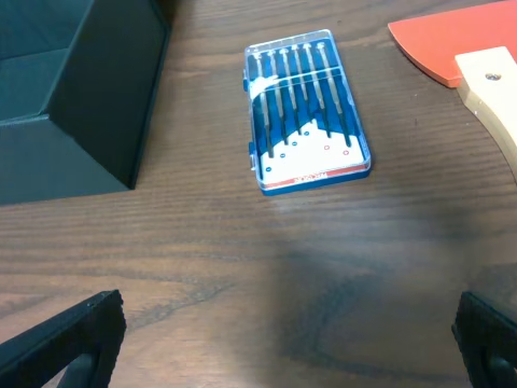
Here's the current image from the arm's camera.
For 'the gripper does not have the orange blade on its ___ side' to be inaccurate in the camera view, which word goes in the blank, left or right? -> right
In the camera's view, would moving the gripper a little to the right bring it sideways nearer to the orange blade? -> yes
